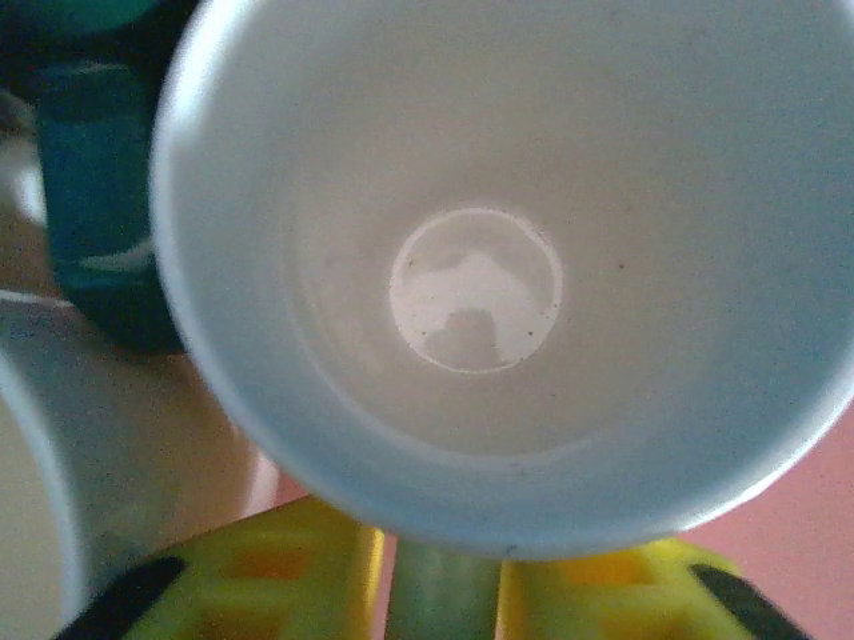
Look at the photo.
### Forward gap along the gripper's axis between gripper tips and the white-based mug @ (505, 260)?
4.3 cm

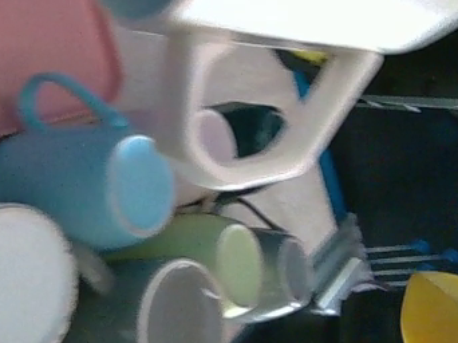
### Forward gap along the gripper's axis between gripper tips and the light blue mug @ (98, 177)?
15.2 cm

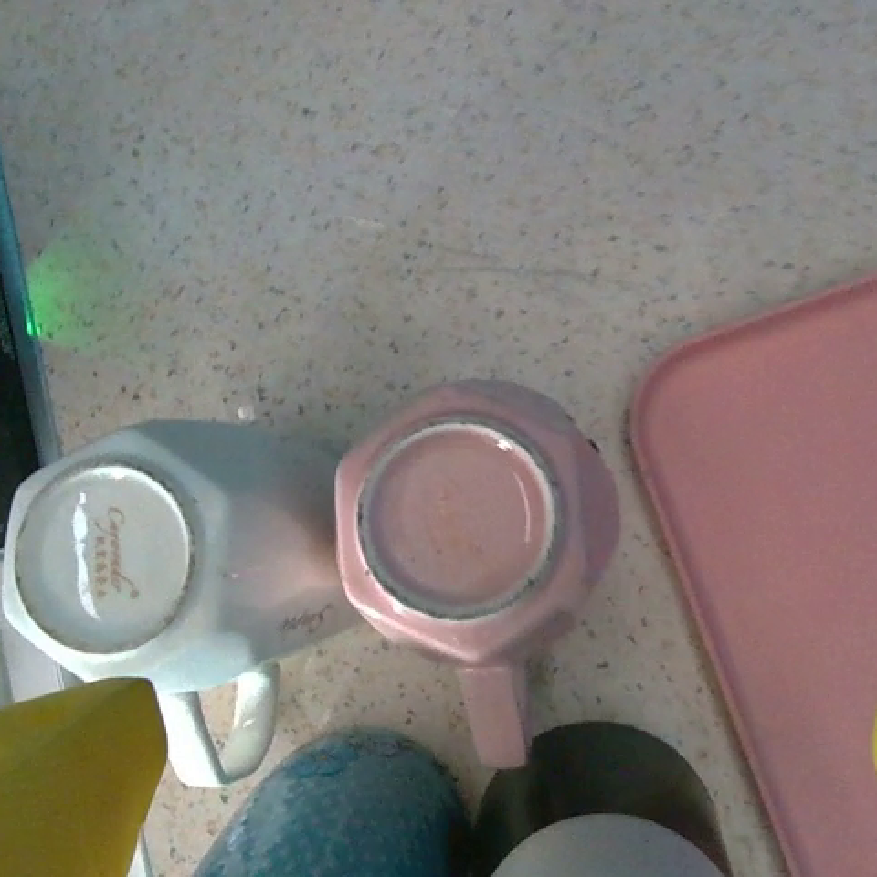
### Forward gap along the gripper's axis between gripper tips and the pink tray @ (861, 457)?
16.6 cm

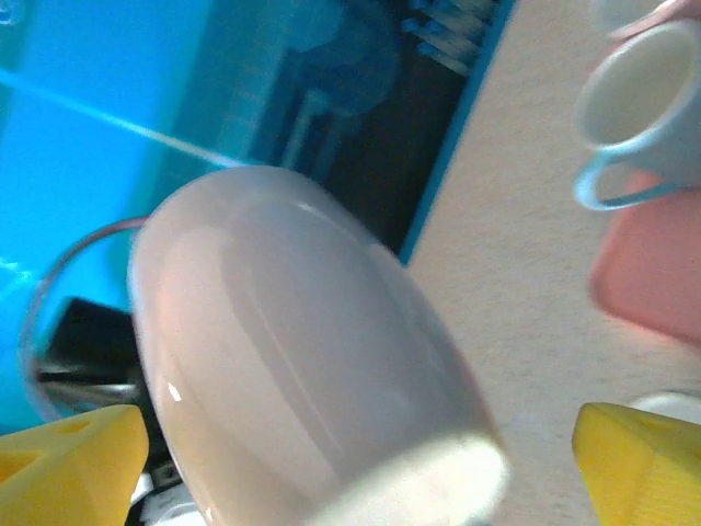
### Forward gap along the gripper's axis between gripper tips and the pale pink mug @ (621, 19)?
28.1 cm

